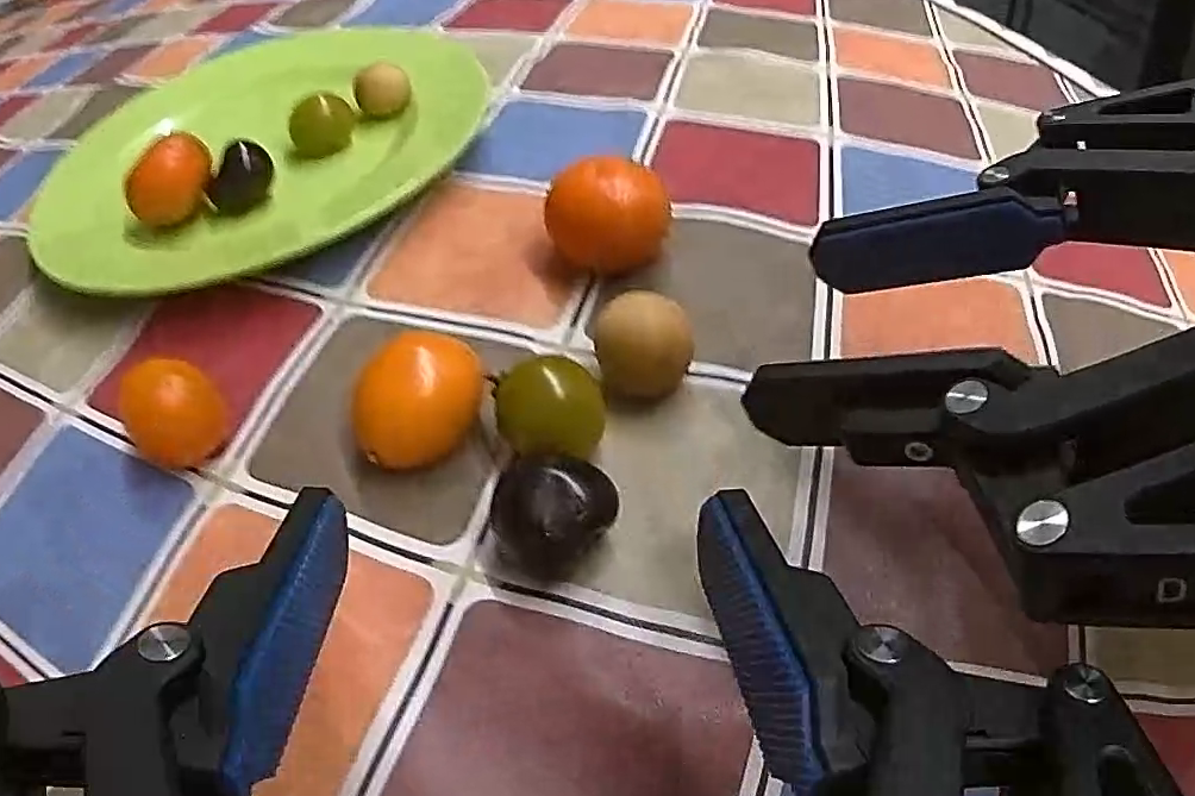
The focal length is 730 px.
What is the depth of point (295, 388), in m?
0.214
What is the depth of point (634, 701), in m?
0.138
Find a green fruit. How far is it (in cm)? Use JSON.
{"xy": [545, 396], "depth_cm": 17.4}
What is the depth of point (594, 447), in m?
0.178
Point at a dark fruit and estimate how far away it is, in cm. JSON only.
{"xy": [552, 508], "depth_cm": 15.2}
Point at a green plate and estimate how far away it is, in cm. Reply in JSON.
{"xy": [83, 234], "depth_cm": 26.9}
